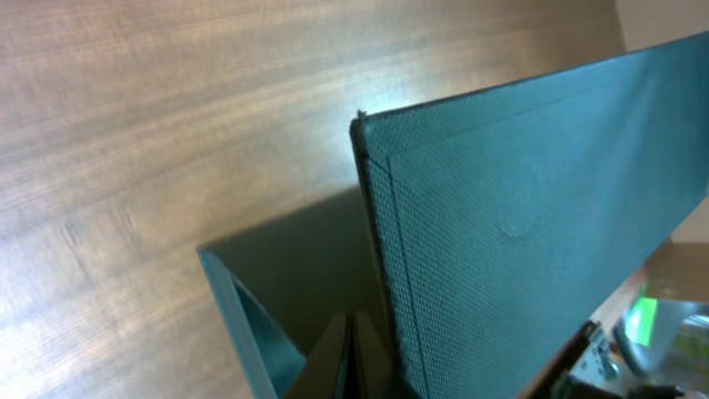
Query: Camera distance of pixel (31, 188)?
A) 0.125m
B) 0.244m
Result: B) 0.244m
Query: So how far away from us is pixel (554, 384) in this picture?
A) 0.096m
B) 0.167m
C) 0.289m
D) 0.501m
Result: D) 0.501m
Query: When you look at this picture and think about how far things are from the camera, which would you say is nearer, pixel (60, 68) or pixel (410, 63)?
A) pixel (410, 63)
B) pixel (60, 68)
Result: B) pixel (60, 68)
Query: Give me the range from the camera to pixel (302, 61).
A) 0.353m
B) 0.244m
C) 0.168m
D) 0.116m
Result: A) 0.353m
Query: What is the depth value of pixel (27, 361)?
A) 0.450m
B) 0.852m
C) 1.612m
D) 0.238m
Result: D) 0.238m
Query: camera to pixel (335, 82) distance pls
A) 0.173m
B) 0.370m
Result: B) 0.370m
